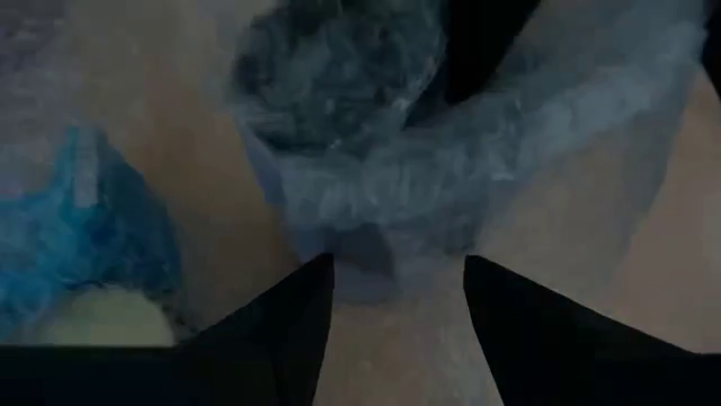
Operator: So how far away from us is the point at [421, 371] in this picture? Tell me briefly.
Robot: Close to 6.1 in.
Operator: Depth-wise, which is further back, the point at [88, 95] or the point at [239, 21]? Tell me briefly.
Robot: The more distant is the point at [239, 21].
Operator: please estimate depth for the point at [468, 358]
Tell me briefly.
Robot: Maybe 6.2 in.
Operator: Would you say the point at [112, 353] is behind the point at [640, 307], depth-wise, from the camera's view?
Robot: no
